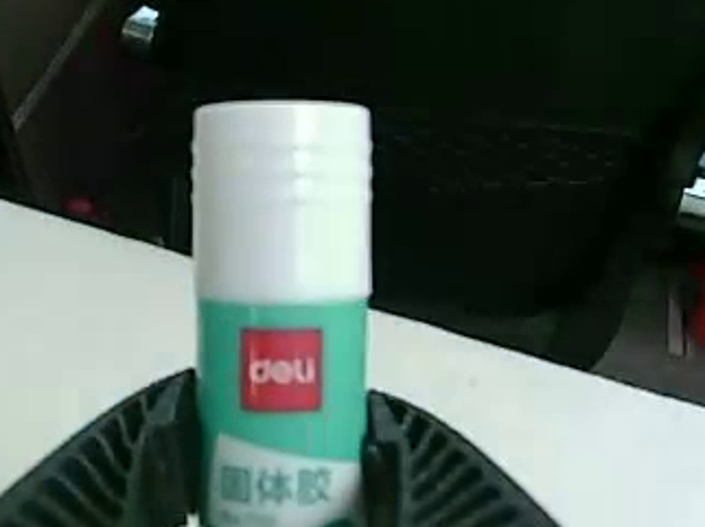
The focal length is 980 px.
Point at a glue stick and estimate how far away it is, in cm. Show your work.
Pixel: (281, 169)
Opposite edges: (204, 437), (362, 437)
Span in the image = 362 − 204 = 158 px
True span ≈ 2.1 cm
Distance from the camera = focal length × true span ÷ span in the image = 980 × 2.1 ÷ 158 = 13.0 cm
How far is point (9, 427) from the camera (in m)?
0.463
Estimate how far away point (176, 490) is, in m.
0.122
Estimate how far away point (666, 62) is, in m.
0.777
